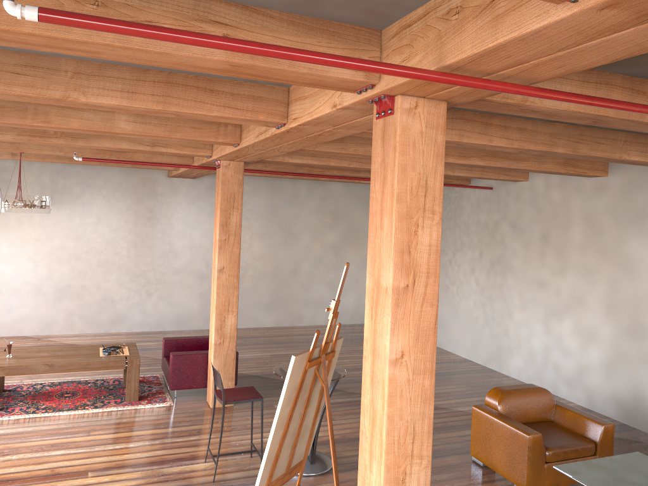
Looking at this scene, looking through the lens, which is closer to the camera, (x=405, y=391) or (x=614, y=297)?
(x=405, y=391)

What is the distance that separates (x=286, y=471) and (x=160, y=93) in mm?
2752

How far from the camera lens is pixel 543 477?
5.07 meters

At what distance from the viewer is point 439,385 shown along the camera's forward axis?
27.3 feet

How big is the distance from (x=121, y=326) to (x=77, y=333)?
0.79 m

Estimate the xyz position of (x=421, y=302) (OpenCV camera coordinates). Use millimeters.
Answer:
(509, 449, 2935)

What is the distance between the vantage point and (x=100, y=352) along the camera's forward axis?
7274 millimetres

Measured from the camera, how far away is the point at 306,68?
2672 millimetres

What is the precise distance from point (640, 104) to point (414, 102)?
1085 mm

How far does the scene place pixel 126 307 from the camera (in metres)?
11.0

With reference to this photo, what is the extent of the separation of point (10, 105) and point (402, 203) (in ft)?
12.2

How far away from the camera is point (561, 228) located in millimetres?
8112

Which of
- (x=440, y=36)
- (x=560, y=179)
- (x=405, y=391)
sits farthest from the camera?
(x=560, y=179)

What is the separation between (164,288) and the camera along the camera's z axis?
1125 centimetres

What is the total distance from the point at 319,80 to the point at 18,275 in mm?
9466

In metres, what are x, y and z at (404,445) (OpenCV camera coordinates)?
(0.42, 1.18, 2.91)

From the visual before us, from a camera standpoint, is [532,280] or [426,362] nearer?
[426,362]

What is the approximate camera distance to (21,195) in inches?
285

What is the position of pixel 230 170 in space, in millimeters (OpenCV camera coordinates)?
(-1163, -580, 6985)

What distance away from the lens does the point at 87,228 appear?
10.7m

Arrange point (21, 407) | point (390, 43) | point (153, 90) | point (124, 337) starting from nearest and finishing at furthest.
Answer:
point (390, 43), point (153, 90), point (21, 407), point (124, 337)

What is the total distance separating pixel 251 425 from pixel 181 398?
202cm

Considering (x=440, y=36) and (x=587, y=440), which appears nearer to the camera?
(x=440, y=36)
